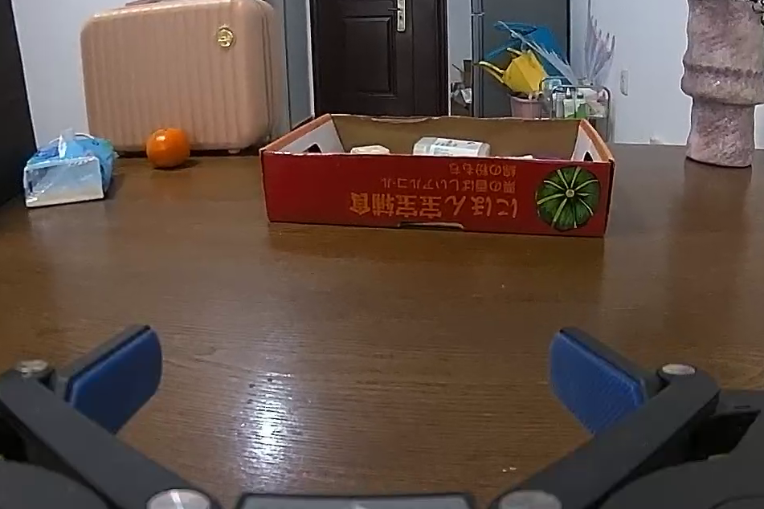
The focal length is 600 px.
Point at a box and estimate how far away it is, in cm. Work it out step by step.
Position in the image: (554, 193)
Opposite edges: (262, 167), (612, 179)
Span in the image = sqrt((612 - 262)^2 + (179 - 167)^2) = 350 px
True span: about 32.1 cm
Depth = focal length * true span / span in the image = 600 * 32.1 / 350 = 55.0 cm
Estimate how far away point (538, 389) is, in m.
0.30
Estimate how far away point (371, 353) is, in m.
0.35
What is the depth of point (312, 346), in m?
0.36
